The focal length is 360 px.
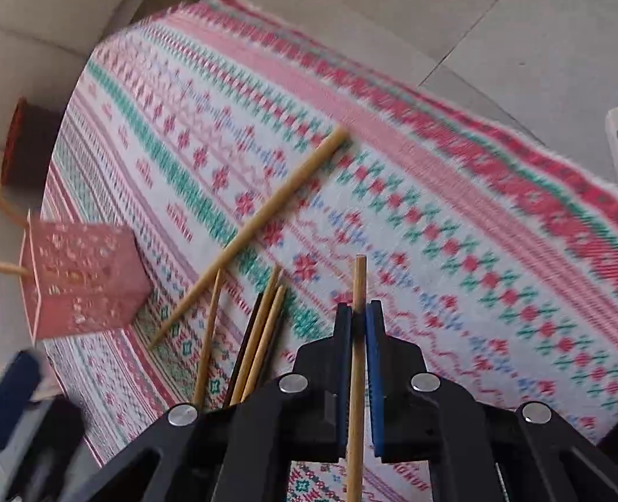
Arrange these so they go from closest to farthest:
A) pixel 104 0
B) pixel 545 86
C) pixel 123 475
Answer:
pixel 123 475
pixel 545 86
pixel 104 0

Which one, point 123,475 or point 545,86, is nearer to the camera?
point 123,475

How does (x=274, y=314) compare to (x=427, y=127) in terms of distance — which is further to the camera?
(x=274, y=314)

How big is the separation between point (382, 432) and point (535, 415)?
0.034m

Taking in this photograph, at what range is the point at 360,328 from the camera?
119 millimetres

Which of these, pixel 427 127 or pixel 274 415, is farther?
pixel 427 127

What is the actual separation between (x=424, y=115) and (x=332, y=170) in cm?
5.6

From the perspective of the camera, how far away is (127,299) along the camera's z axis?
0.265 metres

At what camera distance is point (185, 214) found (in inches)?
9.86

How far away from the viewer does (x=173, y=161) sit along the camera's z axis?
26.1cm

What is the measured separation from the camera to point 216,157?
0.232 meters

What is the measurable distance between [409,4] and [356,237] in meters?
0.442

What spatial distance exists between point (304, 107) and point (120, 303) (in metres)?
0.211

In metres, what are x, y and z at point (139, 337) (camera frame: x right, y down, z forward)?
(-0.158, 0.081, 0.297)

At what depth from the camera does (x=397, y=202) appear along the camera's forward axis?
16.1 centimetres

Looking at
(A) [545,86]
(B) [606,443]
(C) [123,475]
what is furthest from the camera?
(A) [545,86]

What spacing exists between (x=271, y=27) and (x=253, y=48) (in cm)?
3.7

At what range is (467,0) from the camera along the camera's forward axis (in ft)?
1.204

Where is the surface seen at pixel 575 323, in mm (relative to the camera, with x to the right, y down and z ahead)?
(109, 33, 116)

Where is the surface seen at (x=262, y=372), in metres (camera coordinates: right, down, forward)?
(-0.030, 0.075, 0.211)

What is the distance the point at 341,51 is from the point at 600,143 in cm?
38.7

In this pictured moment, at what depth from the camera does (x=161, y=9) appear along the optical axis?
2.605ft

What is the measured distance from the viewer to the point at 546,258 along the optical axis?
0.124 m
